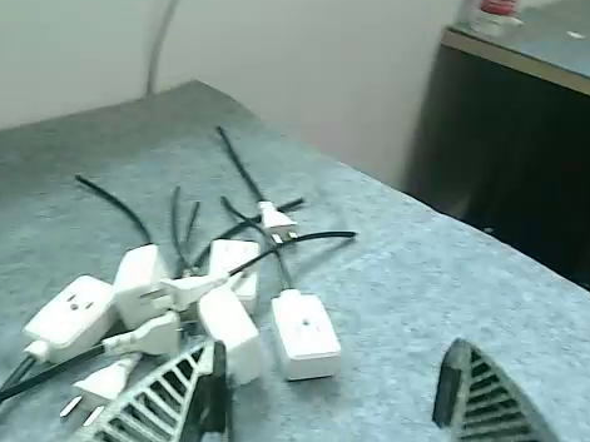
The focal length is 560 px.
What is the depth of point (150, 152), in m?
0.505
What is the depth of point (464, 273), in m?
0.404
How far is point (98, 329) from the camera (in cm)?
30.9
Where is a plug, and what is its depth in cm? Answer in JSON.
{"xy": [78, 317], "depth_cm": 30.2}
